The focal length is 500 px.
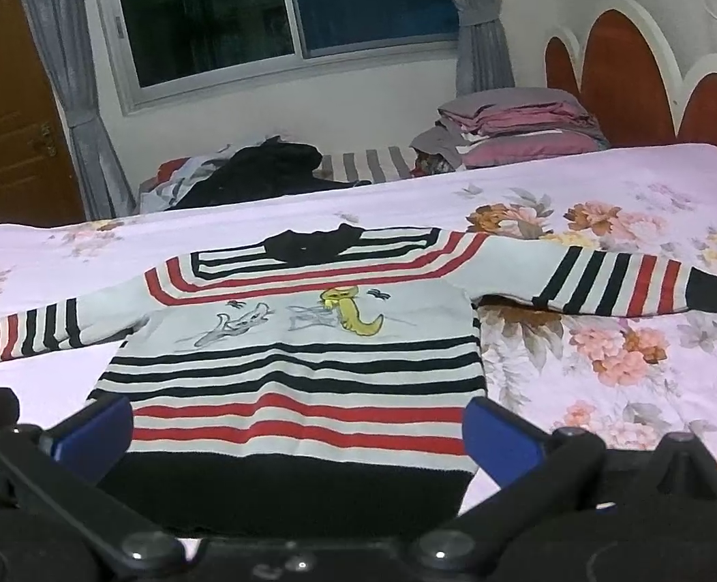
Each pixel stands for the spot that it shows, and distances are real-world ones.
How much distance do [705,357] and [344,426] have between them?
1.244ft

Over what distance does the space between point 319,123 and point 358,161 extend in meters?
0.29

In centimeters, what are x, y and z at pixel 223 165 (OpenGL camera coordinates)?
(-47.7, 44.7, -173.1)

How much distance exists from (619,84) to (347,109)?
1200 millimetres

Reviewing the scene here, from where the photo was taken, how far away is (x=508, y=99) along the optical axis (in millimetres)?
1484

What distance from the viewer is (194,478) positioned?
0.40 meters

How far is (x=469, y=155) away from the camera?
4.435ft

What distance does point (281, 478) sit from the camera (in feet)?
1.30

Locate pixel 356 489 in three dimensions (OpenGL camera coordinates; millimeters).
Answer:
(1, -157, -382)

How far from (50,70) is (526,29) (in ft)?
7.14

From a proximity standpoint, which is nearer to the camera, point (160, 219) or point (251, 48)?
point (160, 219)

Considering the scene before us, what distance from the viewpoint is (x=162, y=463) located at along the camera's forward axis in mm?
423

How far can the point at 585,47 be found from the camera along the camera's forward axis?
63.28 inches

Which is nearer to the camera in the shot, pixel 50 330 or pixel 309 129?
pixel 50 330

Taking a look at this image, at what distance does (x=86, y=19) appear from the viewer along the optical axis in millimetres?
1870

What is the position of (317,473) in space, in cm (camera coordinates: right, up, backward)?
(-3.1, -15.0, -39.9)

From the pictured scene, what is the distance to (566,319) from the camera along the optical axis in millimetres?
540

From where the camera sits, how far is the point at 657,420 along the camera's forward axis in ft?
1.28

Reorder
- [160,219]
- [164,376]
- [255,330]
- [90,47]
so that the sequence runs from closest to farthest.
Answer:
[164,376] → [255,330] → [160,219] → [90,47]

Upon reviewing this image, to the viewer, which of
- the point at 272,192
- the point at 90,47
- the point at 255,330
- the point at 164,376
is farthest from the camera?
the point at 90,47

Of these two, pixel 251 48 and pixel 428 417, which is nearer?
pixel 428 417

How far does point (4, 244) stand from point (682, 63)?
1846mm

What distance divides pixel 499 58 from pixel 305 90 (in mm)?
893
